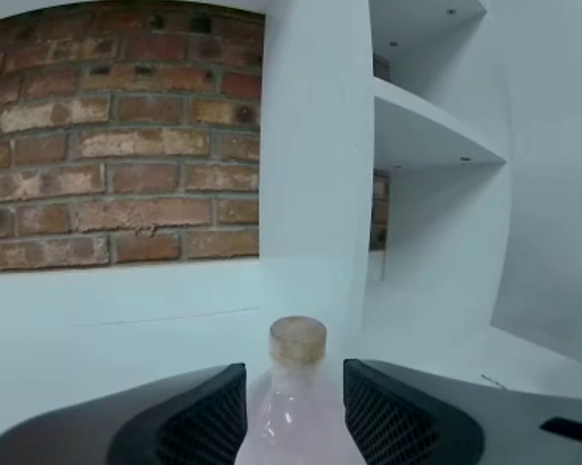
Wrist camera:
Which is nearer to us in this shot, the surface at column 250, row 145 or the surface at column 289, row 150?
(A) the surface at column 250, row 145 (B) the surface at column 289, row 150
Answer: (B) the surface at column 289, row 150
Could you estimate how far the surface at column 496, row 270 is from the camera?
(A) 40.7 inches (B) 10.6 inches (C) 20.8 inches (D) 79.6 inches
Answer: (B) 10.6 inches
the camera and the surface at column 236, row 64 less than 20 inches apart?
(A) No (B) Yes
Answer: (B) Yes
Quick one: depth of the surface at column 172, row 365?
(A) 15.7 inches (B) 57.8 inches (C) 30.1 inches (D) 8.2 inches
Answer: (D) 8.2 inches
please estimate depth for the surface at column 490, row 180
(A) 10.8 inches (B) 18.6 inches
Answer: (A) 10.8 inches
From where this photo was taken, how far away is the surface at column 116, row 136?
(A) 12.7 inches (B) 6.9 inches (C) 23.2 inches
Answer: (A) 12.7 inches
